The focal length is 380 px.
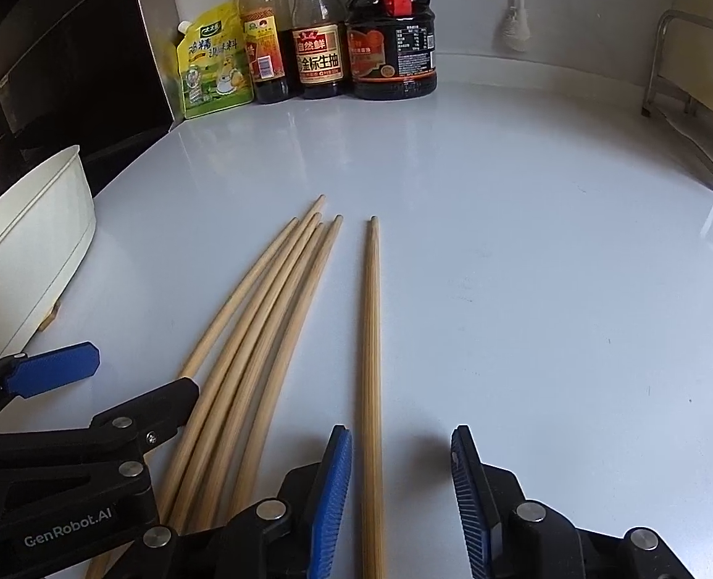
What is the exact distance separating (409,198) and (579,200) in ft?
0.372

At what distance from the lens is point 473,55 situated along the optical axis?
0.410 meters

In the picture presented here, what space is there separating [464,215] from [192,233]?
0.179 metres

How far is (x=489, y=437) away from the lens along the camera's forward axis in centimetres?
12.0

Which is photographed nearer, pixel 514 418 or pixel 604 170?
pixel 514 418

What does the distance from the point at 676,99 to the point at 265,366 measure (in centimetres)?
57.8

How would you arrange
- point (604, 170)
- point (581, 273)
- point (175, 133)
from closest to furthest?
point (581, 273) → point (604, 170) → point (175, 133)

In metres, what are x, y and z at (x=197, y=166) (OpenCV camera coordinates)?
(-0.157, -0.125, 0.341)

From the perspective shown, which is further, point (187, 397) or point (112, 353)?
point (112, 353)

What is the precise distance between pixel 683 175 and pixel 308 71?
16.57 inches

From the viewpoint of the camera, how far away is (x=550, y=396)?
0.415 ft

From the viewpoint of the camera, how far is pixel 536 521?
0.061 m

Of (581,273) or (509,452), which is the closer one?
(509,452)

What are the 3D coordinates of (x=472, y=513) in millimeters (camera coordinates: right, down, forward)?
(27, 52, 74)

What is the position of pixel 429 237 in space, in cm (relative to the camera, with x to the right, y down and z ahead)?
(3.9, -2.8, 20.2)

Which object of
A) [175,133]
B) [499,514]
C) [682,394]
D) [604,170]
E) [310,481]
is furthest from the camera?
[175,133]

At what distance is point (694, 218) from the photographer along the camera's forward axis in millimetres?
198

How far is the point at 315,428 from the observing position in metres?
0.133

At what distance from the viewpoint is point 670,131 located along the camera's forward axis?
318 mm

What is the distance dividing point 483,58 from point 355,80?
6.61 inches

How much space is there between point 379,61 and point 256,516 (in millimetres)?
421

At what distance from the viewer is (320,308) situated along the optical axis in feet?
0.577

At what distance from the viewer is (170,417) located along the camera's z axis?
0.126 metres
